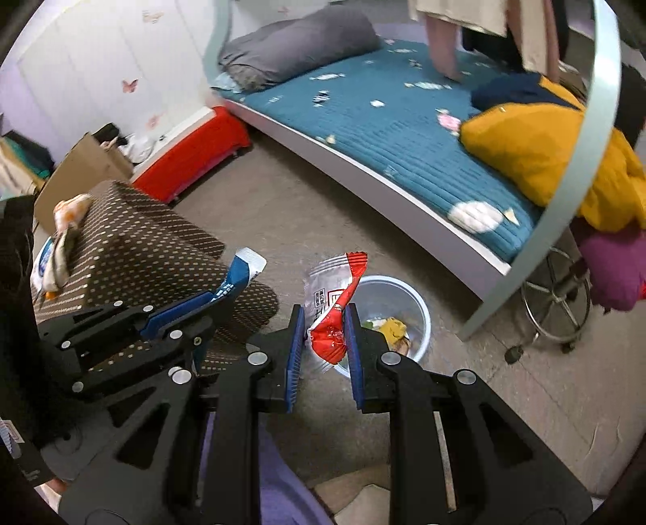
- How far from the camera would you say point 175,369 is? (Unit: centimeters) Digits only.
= 6.7
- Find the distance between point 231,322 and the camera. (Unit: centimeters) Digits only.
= 43.8
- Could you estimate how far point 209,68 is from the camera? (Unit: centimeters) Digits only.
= 125.2
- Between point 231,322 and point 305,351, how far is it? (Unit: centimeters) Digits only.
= 37.6
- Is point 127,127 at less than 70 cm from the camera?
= no
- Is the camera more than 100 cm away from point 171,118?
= yes
